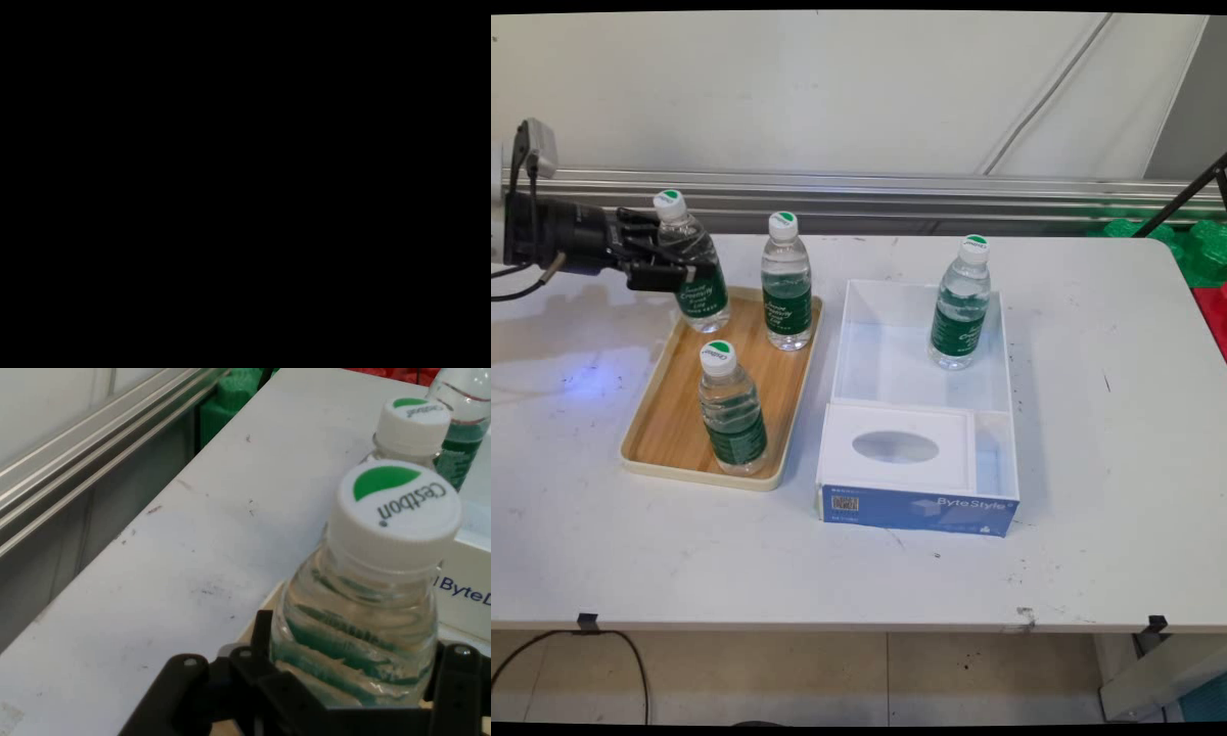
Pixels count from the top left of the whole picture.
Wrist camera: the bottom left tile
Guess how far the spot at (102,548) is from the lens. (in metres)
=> around 0.82 m
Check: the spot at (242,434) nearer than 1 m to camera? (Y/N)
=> Y
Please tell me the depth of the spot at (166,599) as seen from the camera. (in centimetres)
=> around 38 cm
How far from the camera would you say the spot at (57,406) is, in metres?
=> around 0.62 m
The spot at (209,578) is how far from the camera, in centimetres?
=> around 40 cm
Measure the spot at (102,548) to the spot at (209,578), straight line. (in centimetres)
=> around 48 cm
